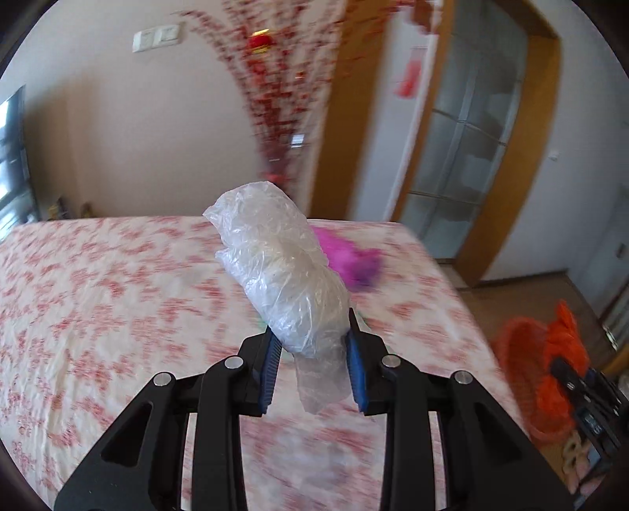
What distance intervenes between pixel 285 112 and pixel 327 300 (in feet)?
1.446

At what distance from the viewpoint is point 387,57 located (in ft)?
1.954

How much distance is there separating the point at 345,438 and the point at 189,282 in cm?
27.7

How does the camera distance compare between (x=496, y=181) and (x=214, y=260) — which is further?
(x=496, y=181)

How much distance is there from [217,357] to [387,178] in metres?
0.892

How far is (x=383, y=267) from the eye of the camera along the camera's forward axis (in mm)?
406

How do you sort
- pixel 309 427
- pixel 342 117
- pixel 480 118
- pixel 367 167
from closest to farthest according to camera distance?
pixel 309 427, pixel 342 117, pixel 367 167, pixel 480 118

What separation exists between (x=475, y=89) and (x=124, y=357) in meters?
1.722

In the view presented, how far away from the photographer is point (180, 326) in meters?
0.252

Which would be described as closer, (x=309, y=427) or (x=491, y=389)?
(x=309, y=427)

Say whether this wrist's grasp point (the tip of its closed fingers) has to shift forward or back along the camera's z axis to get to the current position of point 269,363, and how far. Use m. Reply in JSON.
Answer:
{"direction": "back", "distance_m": 0.049}

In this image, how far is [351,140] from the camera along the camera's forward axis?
774 mm

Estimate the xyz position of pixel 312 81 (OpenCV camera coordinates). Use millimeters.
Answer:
(-3, -365, 415)

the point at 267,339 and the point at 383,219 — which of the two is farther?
the point at 383,219

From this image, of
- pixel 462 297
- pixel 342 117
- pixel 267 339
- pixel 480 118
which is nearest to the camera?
pixel 267 339

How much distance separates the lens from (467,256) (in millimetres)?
1623

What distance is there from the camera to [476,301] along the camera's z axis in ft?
4.890

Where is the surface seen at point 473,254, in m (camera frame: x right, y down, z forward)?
(1.207, -0.012, 1.557)

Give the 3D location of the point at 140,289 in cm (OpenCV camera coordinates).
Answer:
(-24.5, 4.7, 27.7)

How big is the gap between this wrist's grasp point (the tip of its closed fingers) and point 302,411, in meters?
0.138

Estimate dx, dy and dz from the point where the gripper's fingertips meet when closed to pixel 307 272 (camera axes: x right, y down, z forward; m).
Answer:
(-0.003, -0.028, -0.027)

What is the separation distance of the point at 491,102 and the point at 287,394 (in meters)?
1.719

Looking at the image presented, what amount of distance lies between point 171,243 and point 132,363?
22.5 cm

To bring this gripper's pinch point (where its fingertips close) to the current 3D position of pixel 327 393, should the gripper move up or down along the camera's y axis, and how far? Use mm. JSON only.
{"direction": "down", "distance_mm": 36}

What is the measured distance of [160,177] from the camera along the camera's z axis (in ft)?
2.409

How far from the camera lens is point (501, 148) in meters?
1.166

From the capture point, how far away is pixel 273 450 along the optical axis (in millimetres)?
165
